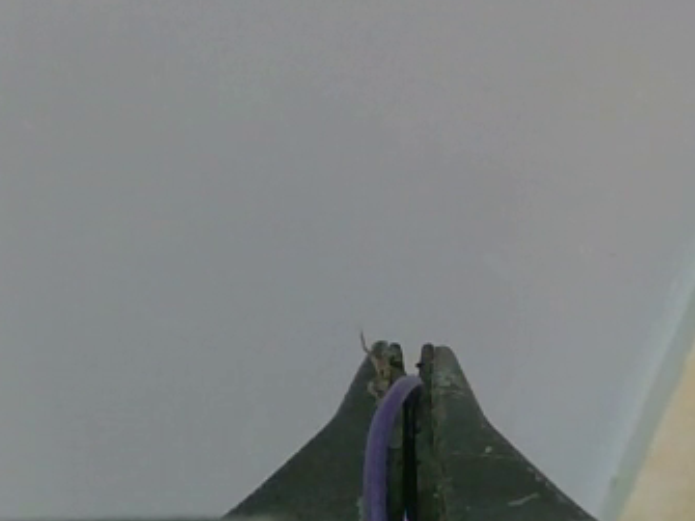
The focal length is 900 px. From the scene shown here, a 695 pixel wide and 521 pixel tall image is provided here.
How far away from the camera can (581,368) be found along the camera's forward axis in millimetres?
585

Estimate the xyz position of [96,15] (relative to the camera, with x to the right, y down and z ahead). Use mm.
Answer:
(-120, -118, 441)

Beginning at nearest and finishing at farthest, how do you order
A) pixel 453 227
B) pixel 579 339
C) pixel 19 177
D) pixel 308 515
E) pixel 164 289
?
pixel 308 515, pixel 19 177, pixel 164 289, pixel 453 227, pixel 579 339

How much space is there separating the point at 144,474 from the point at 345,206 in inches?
6.94

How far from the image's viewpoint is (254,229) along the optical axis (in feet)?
1.58

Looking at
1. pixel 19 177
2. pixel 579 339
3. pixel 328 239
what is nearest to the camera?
pixel 19 177

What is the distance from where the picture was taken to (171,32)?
0.46m

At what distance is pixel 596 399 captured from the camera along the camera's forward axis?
592mm

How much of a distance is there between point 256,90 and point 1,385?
7.57 inches

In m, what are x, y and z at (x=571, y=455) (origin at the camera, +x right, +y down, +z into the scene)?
(0.148, 0.129, 0.584)

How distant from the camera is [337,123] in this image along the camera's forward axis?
19.67 inches

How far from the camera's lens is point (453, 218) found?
53.6 centimetres

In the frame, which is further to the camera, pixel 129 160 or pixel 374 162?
pixel 374 162

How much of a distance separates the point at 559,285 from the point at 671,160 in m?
0.13

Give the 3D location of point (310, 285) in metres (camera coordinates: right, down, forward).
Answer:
(-0.020, 0.014, 0.496)

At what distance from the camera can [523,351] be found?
1.849ft

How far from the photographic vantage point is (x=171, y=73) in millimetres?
459

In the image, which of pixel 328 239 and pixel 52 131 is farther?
pixel 328 239

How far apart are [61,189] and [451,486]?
15.12 inches

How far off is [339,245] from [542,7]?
20.8 centimetres

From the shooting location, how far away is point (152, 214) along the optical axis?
1.498 ft

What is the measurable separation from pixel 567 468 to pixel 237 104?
1.037ft

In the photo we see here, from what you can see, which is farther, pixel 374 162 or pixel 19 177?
pixel 374 162
